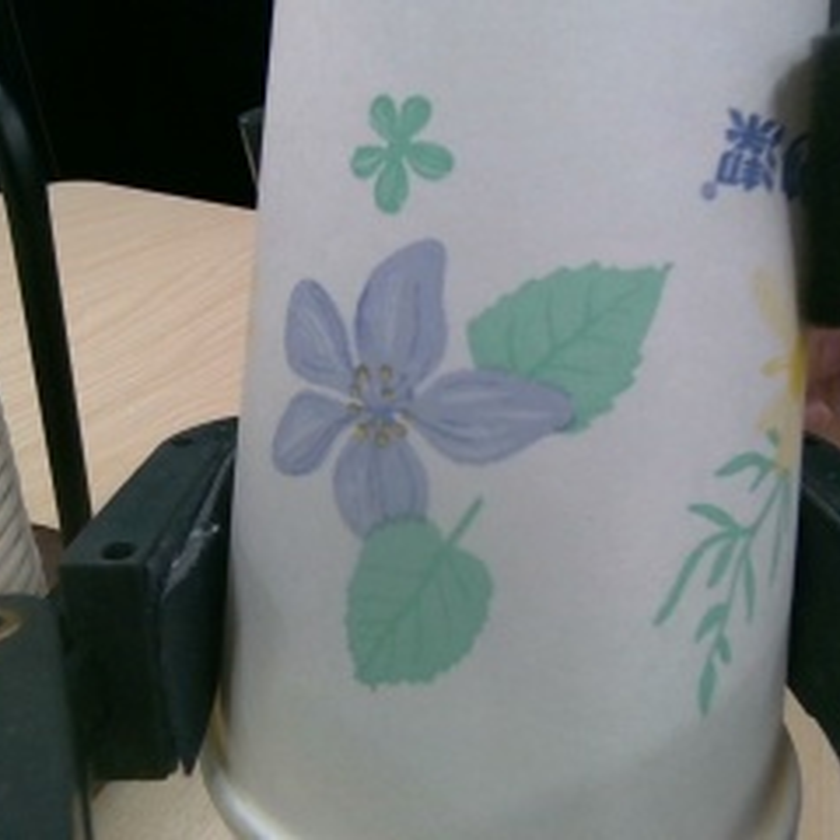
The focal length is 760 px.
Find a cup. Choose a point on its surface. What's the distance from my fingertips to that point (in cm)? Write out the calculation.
Where the fingertips would meet: pixel (474, 471), depth ≈ 11.4 cm
Cup: pixel (519, 421), depth ≈ 5.1 cm
Forward = object depth - fingertip depth = 5.1 - 11.4 = -6.3 cm
Right of the fingertips ≈ -0.2 cm
Down from the fingertips ≈ -0.7 cm
Straight-line distance = √(forward² + right² + down²) = √((-6.3)² + (-0.2)² + (-0.7)²) = 6.3 cm
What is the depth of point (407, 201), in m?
0.052
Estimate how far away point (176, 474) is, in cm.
7.3
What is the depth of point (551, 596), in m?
0.052
